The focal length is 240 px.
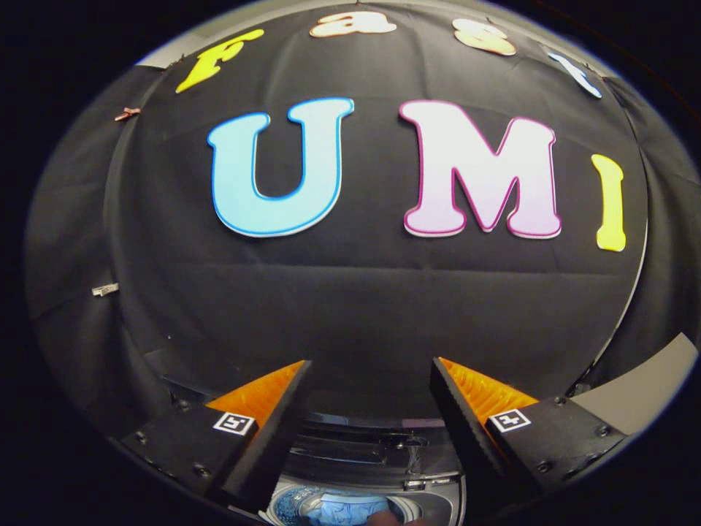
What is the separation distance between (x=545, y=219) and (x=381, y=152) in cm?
37.4

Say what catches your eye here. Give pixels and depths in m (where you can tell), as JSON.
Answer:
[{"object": "small pinkish clip", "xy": [127, 113]}, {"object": "washing machine", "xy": [367, 456]}, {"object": "round tub", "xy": [339, 506]}, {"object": "small silver clip", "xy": [105, 290]}, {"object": "big black cloth", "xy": [367, 306], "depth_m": 0.466}]

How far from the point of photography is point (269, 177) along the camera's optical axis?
1.443 feet

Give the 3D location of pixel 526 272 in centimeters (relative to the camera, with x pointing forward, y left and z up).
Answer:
(40.5, -36.6, -2.0)

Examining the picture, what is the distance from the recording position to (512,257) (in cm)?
40.4

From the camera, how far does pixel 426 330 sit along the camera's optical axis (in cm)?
45.8

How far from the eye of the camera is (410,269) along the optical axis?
44.0 centimetres

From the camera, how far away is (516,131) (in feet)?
1.111

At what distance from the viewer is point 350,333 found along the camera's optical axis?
0.483m

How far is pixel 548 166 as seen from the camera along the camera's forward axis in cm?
34.2

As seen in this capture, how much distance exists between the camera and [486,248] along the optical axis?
409mm

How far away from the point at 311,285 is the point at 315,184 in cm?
22.6

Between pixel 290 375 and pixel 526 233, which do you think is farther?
pixel 526 233

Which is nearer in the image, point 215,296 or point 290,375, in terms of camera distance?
point 290,375

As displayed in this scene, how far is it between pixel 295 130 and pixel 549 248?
60.9 cm

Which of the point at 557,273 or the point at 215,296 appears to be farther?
the point at 215,296

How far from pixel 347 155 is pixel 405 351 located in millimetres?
471

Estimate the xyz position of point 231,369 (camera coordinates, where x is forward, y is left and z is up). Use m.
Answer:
(0.566, 0.352, -0.342)
